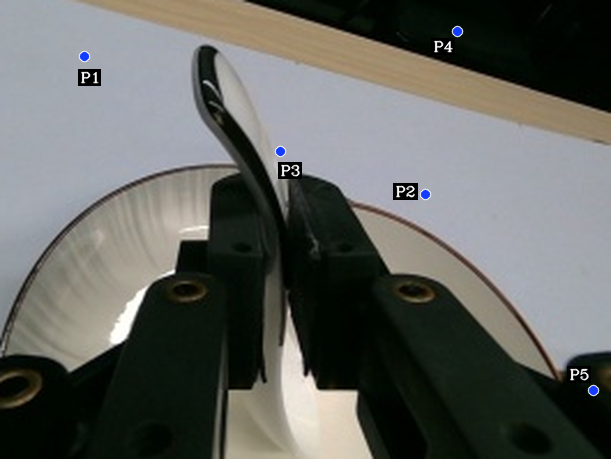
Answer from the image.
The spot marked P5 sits 6 centimetres from the camera.
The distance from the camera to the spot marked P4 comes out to 109 centimetres.
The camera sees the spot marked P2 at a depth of 31 centimetres.
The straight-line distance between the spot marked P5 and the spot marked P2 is 25 centimetres.
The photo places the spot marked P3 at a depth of 28 centimetres.
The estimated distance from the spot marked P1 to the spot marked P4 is 99 centimetres.
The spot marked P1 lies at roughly 26 centimetres from the camera.
